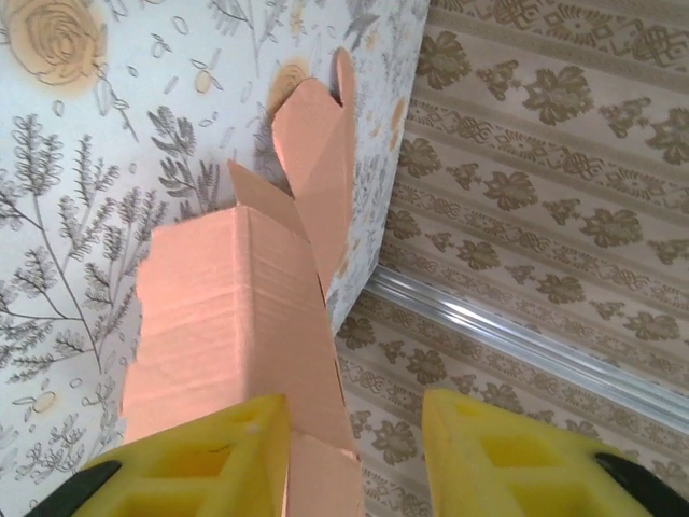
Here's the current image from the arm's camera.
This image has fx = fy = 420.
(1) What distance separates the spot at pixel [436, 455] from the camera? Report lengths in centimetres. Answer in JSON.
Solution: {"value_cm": 8.1}
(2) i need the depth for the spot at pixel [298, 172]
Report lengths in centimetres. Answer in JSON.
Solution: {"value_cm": 27.3}
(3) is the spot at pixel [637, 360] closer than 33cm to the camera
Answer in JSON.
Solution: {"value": false}
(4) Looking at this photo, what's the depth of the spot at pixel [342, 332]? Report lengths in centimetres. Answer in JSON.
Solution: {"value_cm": 75.5}
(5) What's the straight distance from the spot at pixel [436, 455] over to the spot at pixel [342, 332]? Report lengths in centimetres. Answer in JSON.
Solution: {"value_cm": 68.1}
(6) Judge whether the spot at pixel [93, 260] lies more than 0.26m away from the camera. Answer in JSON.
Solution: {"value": false}
